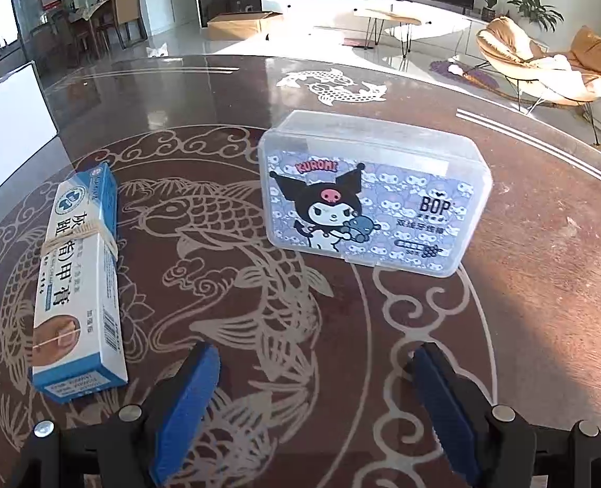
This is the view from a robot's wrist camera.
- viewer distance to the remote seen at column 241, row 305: Not found
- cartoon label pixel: column 375, row 192
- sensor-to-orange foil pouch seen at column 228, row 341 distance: Not found
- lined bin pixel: Lined bin not visible
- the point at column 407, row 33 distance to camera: 77.4 in
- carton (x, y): column 78, row 287
